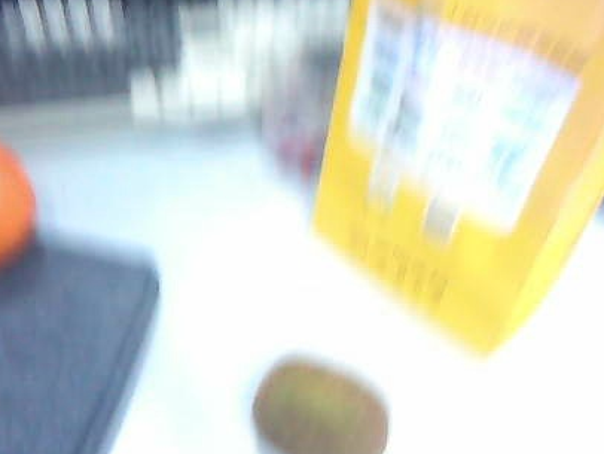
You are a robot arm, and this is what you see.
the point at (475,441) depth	384 millimeters
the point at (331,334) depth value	424 millimeters
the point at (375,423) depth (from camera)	334 millimeters
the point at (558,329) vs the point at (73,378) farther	The point at (558,329)
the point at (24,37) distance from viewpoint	531 millimeters
